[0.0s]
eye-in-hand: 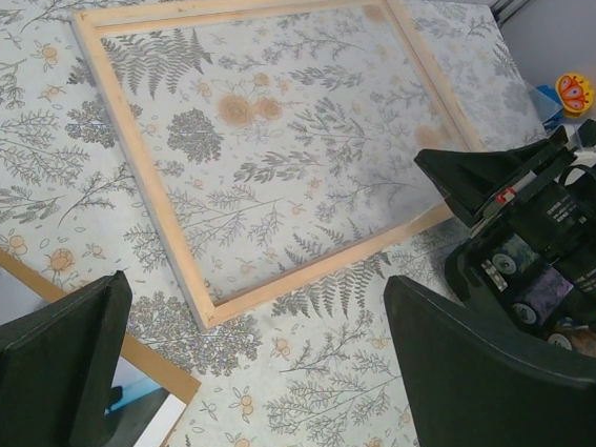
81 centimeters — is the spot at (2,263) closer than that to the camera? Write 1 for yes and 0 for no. 1
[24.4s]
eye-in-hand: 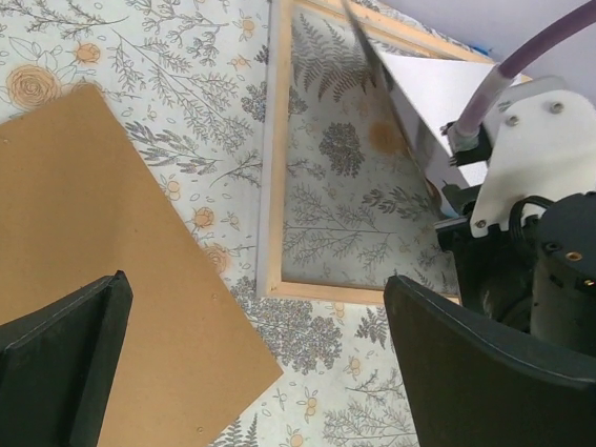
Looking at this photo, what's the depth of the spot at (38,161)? The camera is 33.6 centimeters from the spot at (38,161).
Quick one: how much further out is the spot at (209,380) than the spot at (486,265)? Roughly 10.6 centimeters farther from the camera.
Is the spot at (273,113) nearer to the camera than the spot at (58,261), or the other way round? Should be the spot at (58,261).
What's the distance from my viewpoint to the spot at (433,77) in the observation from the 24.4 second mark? Close to 58.9 centimeters.
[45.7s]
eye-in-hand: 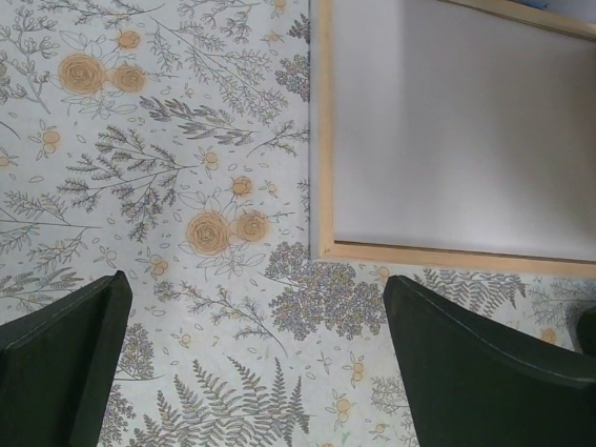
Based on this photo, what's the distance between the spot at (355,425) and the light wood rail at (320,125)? Looks like 28.8 centimeters.
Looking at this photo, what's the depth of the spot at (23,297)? It's about 33.7 centimeters away.
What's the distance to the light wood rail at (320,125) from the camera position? The depth is 46.1 centimeters.
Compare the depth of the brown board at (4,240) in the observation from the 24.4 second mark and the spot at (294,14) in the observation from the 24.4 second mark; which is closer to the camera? Closer: the brown board at (4,240) in the observation from the 24.4 second mark
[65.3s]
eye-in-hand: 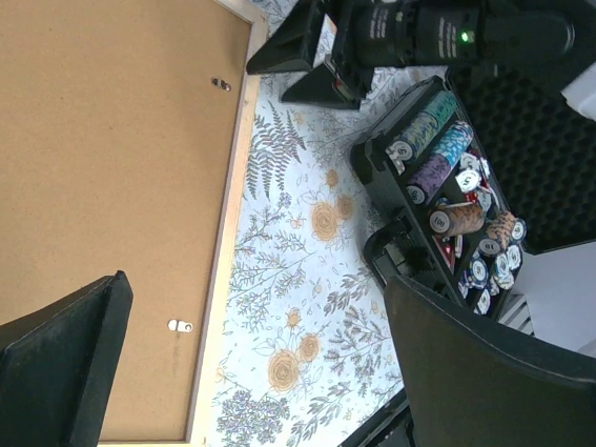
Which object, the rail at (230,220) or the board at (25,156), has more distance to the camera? The rail is deeper.
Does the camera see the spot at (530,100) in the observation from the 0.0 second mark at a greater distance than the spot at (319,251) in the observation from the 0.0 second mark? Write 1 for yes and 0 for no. 1
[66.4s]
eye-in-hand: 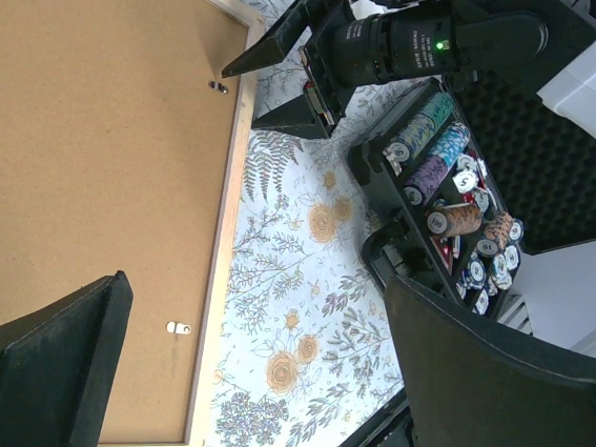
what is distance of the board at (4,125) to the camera It's 31.2 centimeters away.
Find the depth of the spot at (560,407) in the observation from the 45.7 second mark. That's 6.5 centimeters.
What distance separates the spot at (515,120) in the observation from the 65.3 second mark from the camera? Approximately 65.9 centimeters.
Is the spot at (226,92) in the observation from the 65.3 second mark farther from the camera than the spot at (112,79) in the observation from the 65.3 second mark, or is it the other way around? That's the spot at (226,92) in the observation from the 65.3 second mark.
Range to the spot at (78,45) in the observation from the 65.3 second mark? 35.4 centimeters, roughly.
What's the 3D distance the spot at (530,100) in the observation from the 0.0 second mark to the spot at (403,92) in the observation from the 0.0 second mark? roughly 25.3 centimeters
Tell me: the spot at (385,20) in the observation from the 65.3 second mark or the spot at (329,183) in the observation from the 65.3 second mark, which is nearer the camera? The spot at (385,20) in the observation from the 65.3 second mark is closer to the camera.
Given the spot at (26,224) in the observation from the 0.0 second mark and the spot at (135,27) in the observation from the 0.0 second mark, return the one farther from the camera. I'd go with the spot at (135,27) in the observation from the 0.0 second mark.
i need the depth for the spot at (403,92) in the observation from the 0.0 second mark It's 61.5 centimeters away.
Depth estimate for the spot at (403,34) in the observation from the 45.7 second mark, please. Somewhere near 52.7 centimeters.
